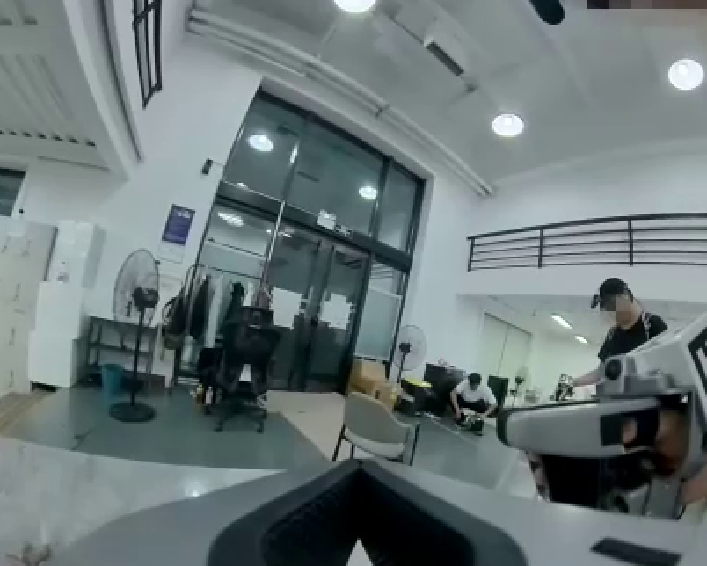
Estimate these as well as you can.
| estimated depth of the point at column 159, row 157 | 2.7 m. |
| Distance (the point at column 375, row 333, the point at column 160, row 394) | 3.4 m. |
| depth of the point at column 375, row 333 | 4.6 m. |
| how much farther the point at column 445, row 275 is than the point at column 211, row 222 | 1.8 m. |
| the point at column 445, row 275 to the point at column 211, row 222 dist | 4.2 m. |
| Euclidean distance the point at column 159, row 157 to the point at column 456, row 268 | 5.3 m. |
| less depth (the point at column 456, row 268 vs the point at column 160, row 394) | The point at column 160, row 394. |
